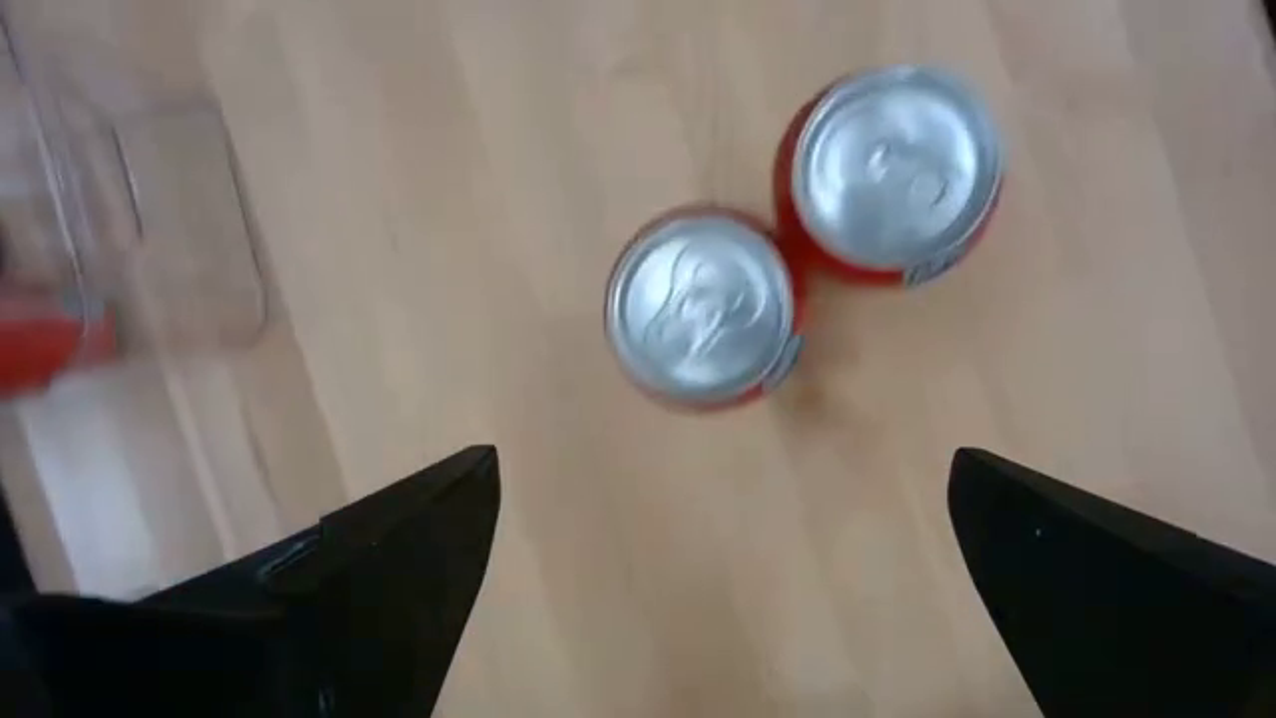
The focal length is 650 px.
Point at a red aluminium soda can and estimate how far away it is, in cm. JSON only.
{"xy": [706, 290], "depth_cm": 18.9}
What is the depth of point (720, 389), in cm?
19.4
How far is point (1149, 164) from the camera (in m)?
0.271
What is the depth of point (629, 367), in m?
0.197
